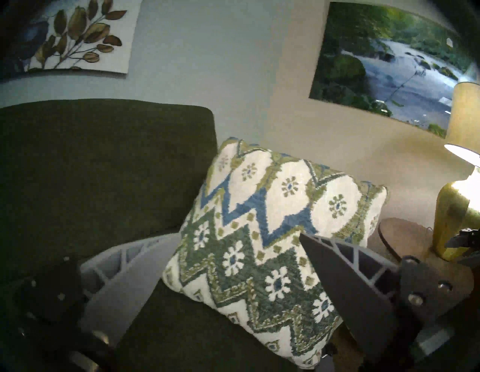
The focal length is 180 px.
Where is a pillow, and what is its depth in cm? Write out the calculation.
Pixel: (240, 261)
Opposite edges: (240, 325), (307, 160)
Apparent size = sqrt((307 - 240)^2 + (325 - 160)^2) = 178 px
True size ≈ 32.8 cm
Depth = focal length * true size / apparent size = 180 * 32.8 / 178 = 33.2 cm
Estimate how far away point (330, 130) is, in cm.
132.2
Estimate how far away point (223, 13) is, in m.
0.897
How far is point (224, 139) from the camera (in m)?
1.356
